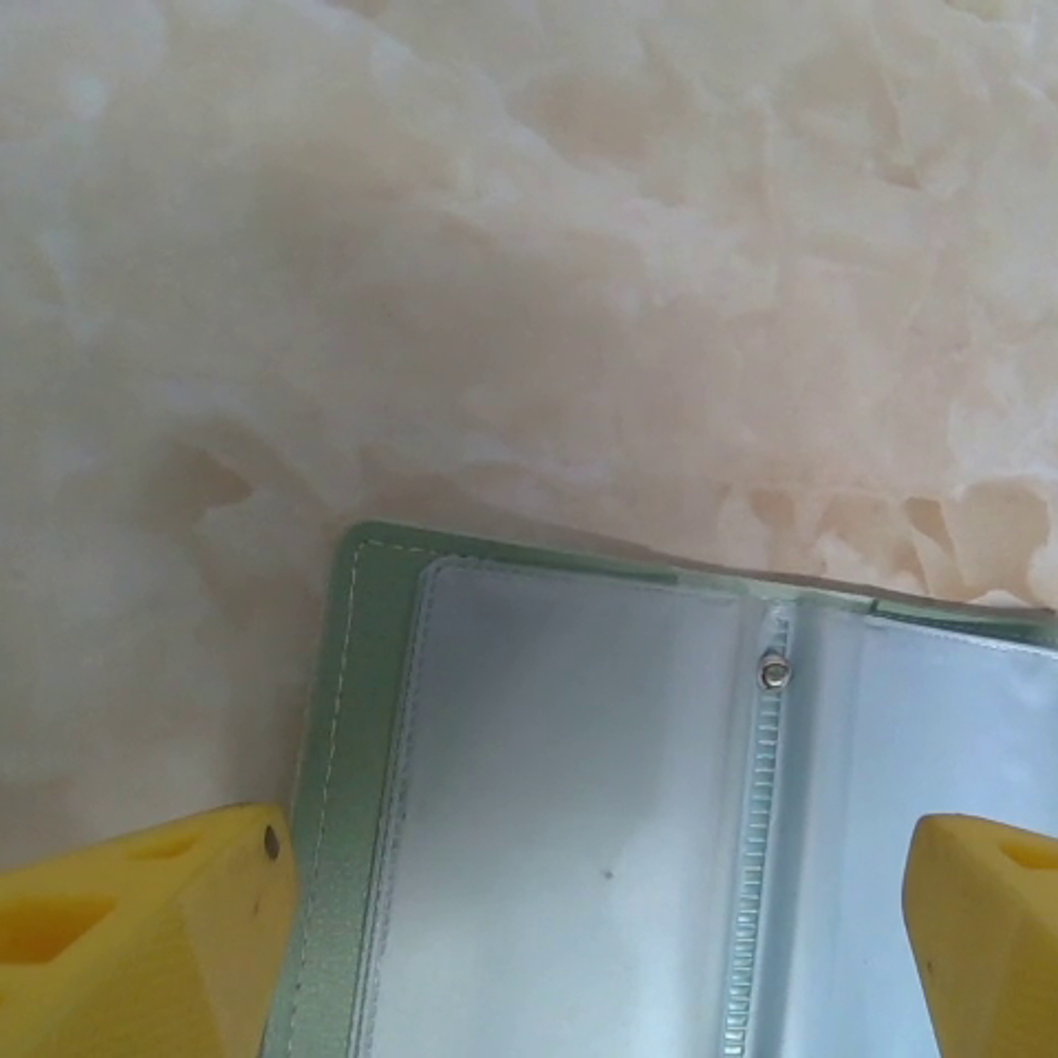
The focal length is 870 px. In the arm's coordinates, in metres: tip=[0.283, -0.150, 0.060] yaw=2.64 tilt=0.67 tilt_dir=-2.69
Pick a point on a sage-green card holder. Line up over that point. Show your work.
Sage-green card holder: pixel (611, 799)
Going straight down, the gripper lands at: (481, 778)
Offset right in the picture ≈ 0.022 m
Offset up in the picture ≈ -0.005 m
Picture right, in the arm's axes = (cos(yaw), sin(yaw)) = (cos(2.64), sin(2.64)) = (-0.877, 0.481)
Picture up, in the arm's axes = (-sin(yaw), cos(yaw)) = (-0.481, -0.877)
Move = offset right × picture right + offset up × picture up = 0.022 × (-0.877, 0.481) + (-0.005) × (-0.481, -0.877) = (-0.017, 0.015) m
Goal = tip + move = (0.283, -0.150) + (-0.017, 0.015) = (0.266, -0.135) m
Distance to move = √((-0.017)² + 0.015²) = 0.023 m
Lined up before the move (within 0.02 m)? 0.023 ≥ 0.02, so no
